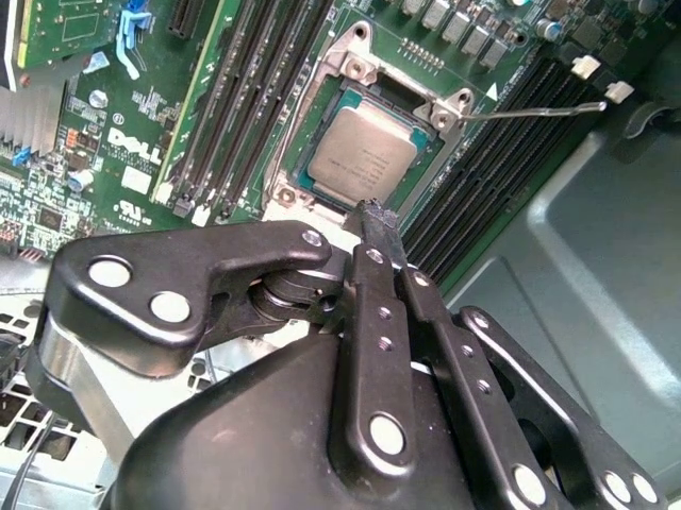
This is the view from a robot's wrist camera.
Where in the image do you see a thin lever, and how far from the camera (in millimetres)? If something is missing from the image, reply N/A.
Answer: (541, 112), 150 mm
Locate a socket and estimate the distance from the camera (millimetres). If something is missing from the image, reply N/A.
Answer: (355, 53), 181 mm
From the camera, how far is the point at (136, 403)? Tell me briefly.
Answer: 64 mm or so.
